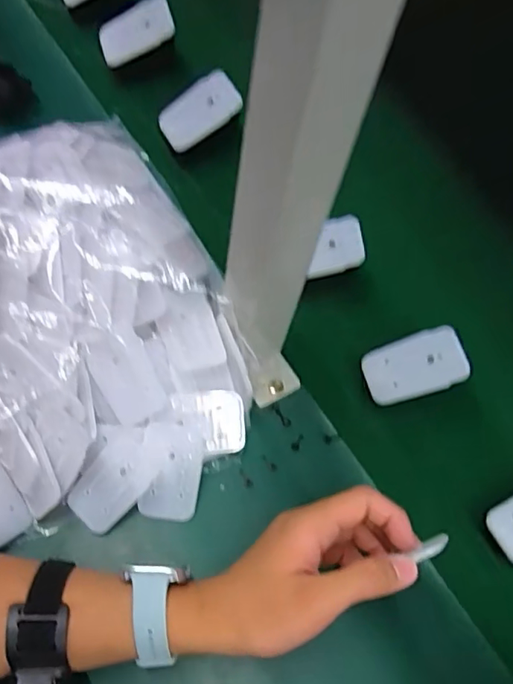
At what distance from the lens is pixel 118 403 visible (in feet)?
1.25

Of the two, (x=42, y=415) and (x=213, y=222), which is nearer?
(x=42, y=415)

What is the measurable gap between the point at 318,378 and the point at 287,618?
9.09 inches

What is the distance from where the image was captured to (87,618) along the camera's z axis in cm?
27.0

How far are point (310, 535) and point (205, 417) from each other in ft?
0.42

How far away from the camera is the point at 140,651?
270 mm

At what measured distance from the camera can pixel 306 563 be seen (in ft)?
0.92

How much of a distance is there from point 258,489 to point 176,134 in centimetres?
33.1

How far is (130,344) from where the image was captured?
383 millimetres

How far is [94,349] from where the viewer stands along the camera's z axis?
37.4 centimetres

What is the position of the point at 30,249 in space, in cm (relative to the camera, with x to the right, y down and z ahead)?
(-15.8, -5.6, 37.6)

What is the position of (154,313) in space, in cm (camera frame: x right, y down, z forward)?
(-7.6, -1.3, 39.2)

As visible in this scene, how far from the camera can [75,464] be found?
35.4 centimetres

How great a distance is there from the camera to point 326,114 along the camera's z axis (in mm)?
304

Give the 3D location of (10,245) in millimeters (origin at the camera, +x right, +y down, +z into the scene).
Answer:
(-170, -59, 373)

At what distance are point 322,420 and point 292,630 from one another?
19.0 cm

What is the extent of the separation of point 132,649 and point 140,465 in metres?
0.13

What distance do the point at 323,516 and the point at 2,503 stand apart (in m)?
0.23

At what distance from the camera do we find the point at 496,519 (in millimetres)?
383
